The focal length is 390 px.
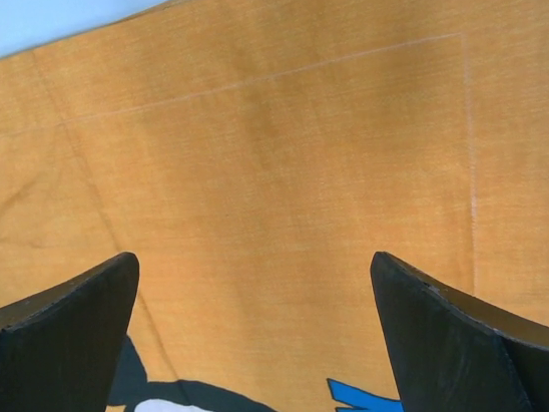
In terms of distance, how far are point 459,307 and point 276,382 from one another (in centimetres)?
24.9

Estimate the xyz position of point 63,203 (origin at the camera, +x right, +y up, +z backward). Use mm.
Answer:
(-157, 2, -286)

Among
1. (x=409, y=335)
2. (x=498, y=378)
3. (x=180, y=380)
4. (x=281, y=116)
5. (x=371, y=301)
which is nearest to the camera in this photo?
(x=498, y=378)

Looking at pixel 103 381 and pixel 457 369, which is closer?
pixel 457 369

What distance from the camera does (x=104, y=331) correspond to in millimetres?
116

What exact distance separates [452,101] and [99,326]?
17.3cm

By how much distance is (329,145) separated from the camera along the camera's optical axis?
210 mm

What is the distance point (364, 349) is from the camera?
26.7 centimetres

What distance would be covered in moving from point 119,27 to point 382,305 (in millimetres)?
196

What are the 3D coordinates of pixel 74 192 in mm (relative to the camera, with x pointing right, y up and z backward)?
(-144, 9, -277)

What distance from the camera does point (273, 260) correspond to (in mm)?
255

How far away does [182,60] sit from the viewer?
0.21 meters

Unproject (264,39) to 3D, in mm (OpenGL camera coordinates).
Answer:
(-5, 83, -194)

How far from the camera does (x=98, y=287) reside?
11.1 centimetres

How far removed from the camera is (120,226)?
279 millimetres

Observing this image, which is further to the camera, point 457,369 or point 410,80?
point 410,80

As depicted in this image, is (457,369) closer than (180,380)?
Yes

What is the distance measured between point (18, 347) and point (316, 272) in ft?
0.63

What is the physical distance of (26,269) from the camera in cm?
33.5

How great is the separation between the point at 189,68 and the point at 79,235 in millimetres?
165

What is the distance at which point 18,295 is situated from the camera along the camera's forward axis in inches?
14.09

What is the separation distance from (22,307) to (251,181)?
0.509ft

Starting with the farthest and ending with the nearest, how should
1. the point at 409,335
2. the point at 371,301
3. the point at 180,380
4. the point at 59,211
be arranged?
1. the point at 180,380
2. the point at 59,211
3. the point at 371,301
4. the point at 409,335
